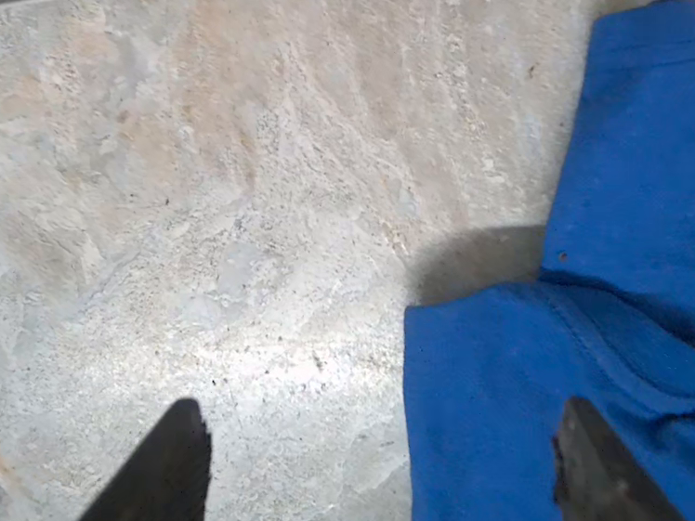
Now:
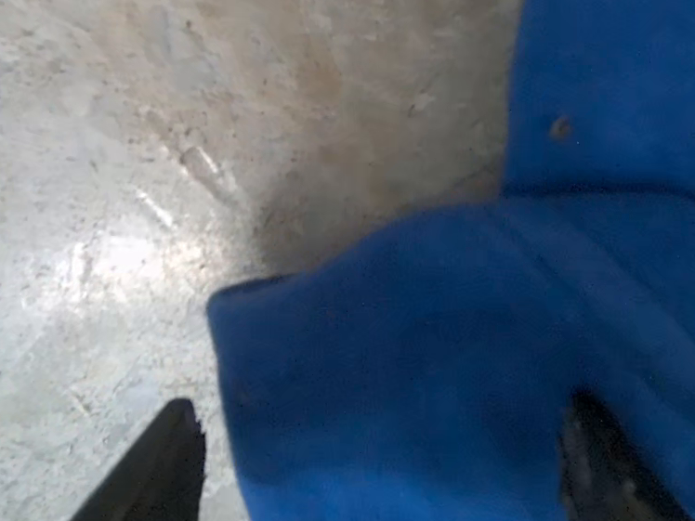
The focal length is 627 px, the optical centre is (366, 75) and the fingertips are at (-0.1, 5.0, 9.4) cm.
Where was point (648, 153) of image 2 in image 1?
[598, 271]
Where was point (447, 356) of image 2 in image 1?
[506, 353]
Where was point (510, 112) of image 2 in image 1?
[544, 248]
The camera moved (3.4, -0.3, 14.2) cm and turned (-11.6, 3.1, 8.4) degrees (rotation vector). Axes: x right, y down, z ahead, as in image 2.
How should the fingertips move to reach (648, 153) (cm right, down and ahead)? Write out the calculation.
Match in image 1: (598, 271)
Lens distortion: small
Without the rotation = (598, 271) rotated by (11.6, -3.1, -8.4) degrees = (568, 105)
Shift in x = 568 - 648 = -80 px
Pixels from centre = 568 - 366 = 202 px
Depth = (focal length * move right - pixels from centre * move ahead) / shift = (627 * 3.4 - 202 * 14.2) / (-80) = (2131.8 - 2868.4) / (-80) = -736.6 / (-80) = 9.2 cm
Right of the camera = (x - centre x) * depth / focal length = (648 - 366) * 9.2 / 627 = 4.1 cm
Down from the camera = (y - centre y) * depth / focal length = (153 - 75) * 9.2 / 627 = 1.1 cm
From the fingertips = (right, down, depth) - fingertips = (4.1, 1.1, 9.2) - (-0.1, 5.0, 9.4) = (4.2, -3.9, -0.2) cm
Is that point where the fingertips would close? no
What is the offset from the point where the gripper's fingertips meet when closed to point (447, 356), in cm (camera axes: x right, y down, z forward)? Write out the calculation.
Match in image 1: (506, 353)
Lens distortion: small, but non-square pixels can throw off triangulation
Estimated depth: about 8.8 cm
Right of the camera: about 1.1 cm
Down from the camera: about 3.7 cm
From the fingertips = (right, down, depth) - fingertips = (1.1, 3.7, 8.8) - (-0.1, 5.0, 9.4) = (1.2, -1.3, -0.6) cm
Is that point where the fingertips would close? maybe
